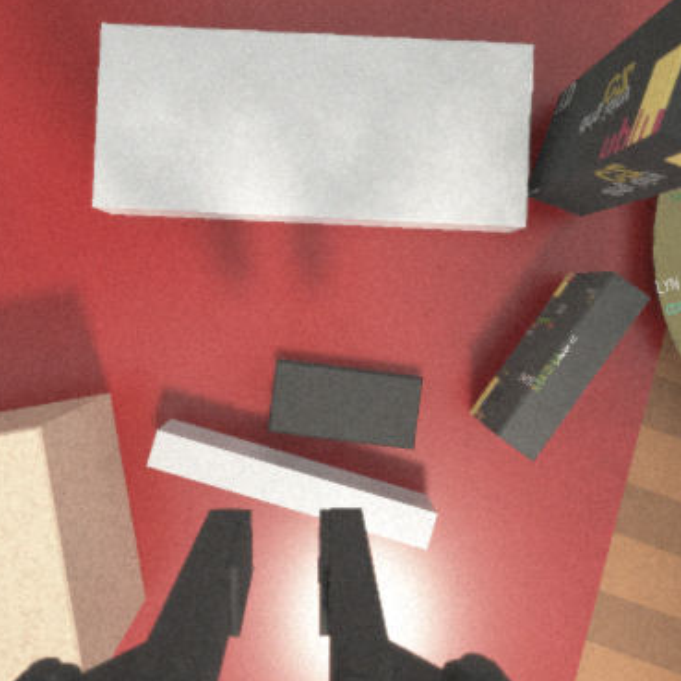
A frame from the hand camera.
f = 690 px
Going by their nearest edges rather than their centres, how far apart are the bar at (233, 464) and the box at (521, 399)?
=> 33mm
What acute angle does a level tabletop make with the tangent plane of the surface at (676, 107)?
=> 2°
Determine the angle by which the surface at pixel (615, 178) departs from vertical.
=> 0°
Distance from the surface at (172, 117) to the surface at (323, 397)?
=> 109mm
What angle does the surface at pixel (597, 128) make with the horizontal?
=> 90°
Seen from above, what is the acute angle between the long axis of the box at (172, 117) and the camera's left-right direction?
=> 3°
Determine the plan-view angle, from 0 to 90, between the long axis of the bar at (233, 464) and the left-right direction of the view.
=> 17°
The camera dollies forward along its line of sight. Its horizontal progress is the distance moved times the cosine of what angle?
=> 86°
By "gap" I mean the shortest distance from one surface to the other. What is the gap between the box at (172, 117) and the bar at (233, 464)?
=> 73mm
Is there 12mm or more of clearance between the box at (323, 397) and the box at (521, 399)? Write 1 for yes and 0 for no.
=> 1
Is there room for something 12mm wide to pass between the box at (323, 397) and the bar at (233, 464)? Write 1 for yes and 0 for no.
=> 0
